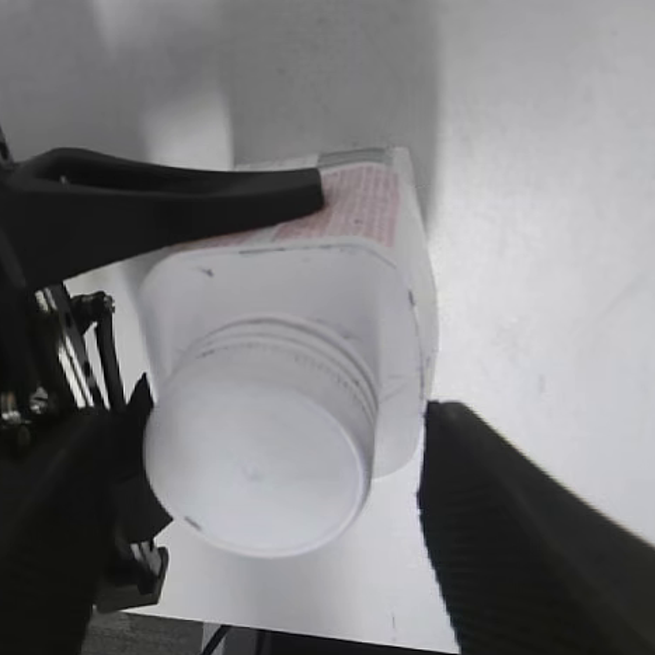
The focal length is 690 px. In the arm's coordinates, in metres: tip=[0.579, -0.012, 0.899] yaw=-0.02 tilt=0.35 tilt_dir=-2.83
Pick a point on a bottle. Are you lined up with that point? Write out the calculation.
Bottle: pixel (292, 330)
Going straight down, the gripper lands at: (268, 455)
Error right in the picture ≈ -0.002 m
Error up in the picture ≈ 0.014 m
Picture right, in the arm's axes = (cos(yaw), sin(yaw)) = (cos(-0.02), sin(-0.02)) = (1.000, -0.020)
Picture up, in the arm's axes = (-sin(yaw), cos(yaw)) = (0.020, 1.000)
Move = error right × picture right + error up × picture up = -0.002 × (1.000, -0.020) + 0.014 × (0.020, 1.000) = (-0.002, 0.014) m
Goal = tip + move = (0.579, -0.012) + (-0.002, 0.014) = (0.577, 0.002) m
Length of the move = √((-0.002)² + 0.014²) = 0.014 m
Lined up (within 0.02 m)? 0.014 < 0.02, so yes
